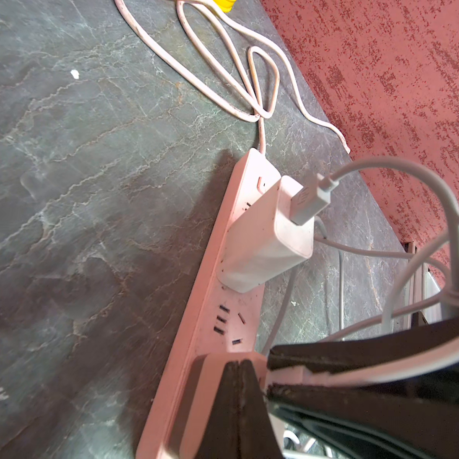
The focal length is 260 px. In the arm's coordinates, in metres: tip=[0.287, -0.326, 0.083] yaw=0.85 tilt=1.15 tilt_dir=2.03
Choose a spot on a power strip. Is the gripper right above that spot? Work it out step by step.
Power strip: at (219, 324)
Spot straight below the gripper: (179, 378)
Offset right in the image ≈ 0.024 m
Offset up in the image ≈ 0.026 m
Image right, in the arm's axes = (cos(yaw), sin(yaw)) = (cos(0.85), sin(0.85)) = (0.660, 0.751)
Image up, in the arm's axes = (-sin(yaw), cos(yaw)) = (-0.751, 0.660)
Move = offset right × image right + offset up × image up = 0.024 × (0.660, 0.751) + 0.026 × (-0.751, 0.660) = (-0.004, 0.035) m
New position = tip + move = (0.287, -0.326) + (-0.004, 0.035) = (0.283, -0.291) m
Distance to move = √((-0.004)² + 0.035²) = 0.035 m
Lined up (within 0.02 m)? 0.035 ≥ 0.02, so no
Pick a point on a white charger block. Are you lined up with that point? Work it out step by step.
White charger block: at (268, 243)
Spot straight below the gripper: (179, 378)
Offset right in the image ≈ 0.014 m
Offset up in the image ≈ 0.052 m
Image right, in the arm's axes = (cos(yaw), sin(yaw)) = (cos(0.85), sin(0.85)) = (0.660, 0.751)
Image up, in the arm's axes = (-sin(yaw), cos(yaw)) = (-0.751, 0.660)
Move = offset right × image right + offset up × image up = 0.014 × (0.660, 0.751) + 0.052 × (-0.751, 0.660) = (-0.030, 0.045) m
New position = tip + move = (0.287, -0.326) + (-0.030, 0.045) = (0.257, -0.281) m
Distance to move = √((-0.030)² + 0.045²) = 0.054 m
Lined up (within 0.02 m)? 0.054 ≥ 0.02, so no
